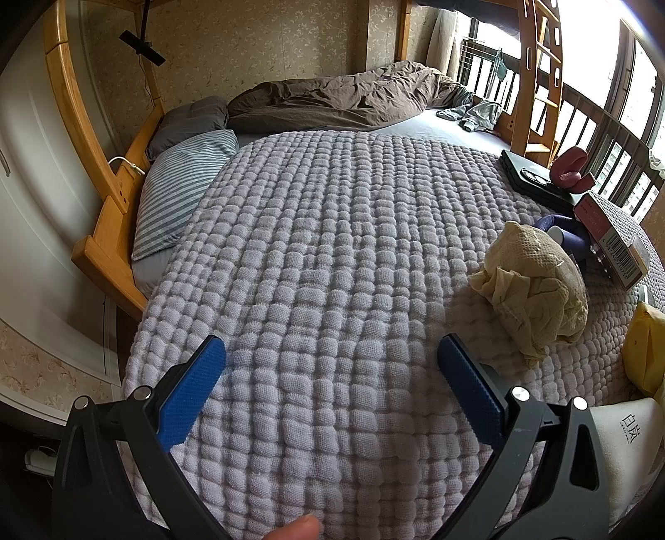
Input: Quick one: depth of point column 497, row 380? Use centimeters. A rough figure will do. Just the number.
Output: 7
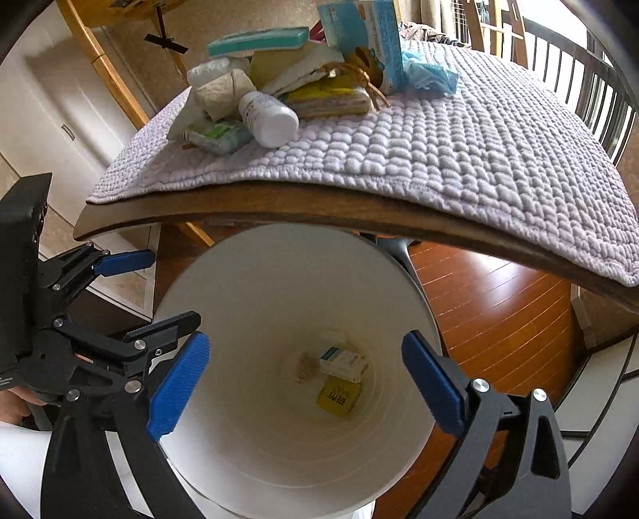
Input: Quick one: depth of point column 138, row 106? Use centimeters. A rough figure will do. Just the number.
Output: 70
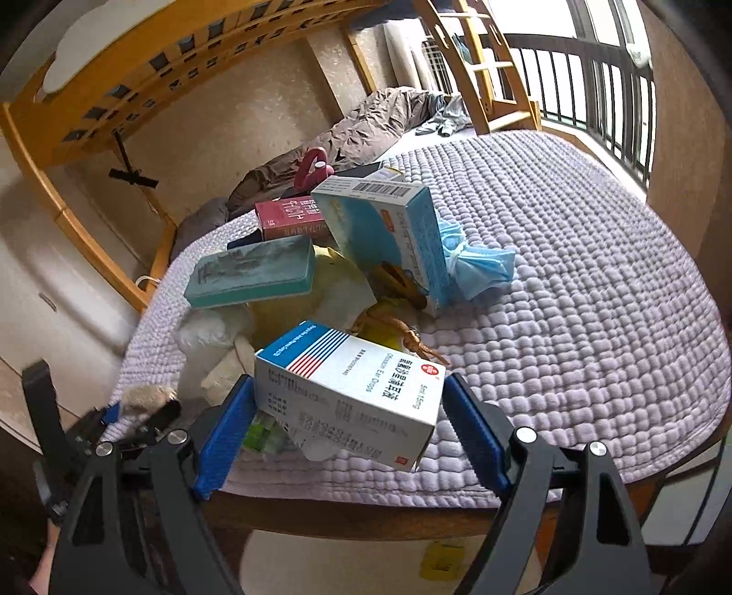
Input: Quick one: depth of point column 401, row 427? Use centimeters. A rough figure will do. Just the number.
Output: 8
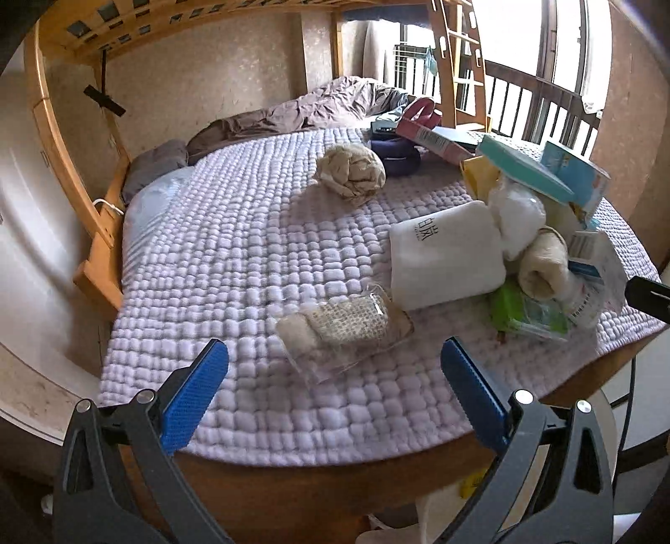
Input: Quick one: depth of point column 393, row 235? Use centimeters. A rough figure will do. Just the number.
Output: 16
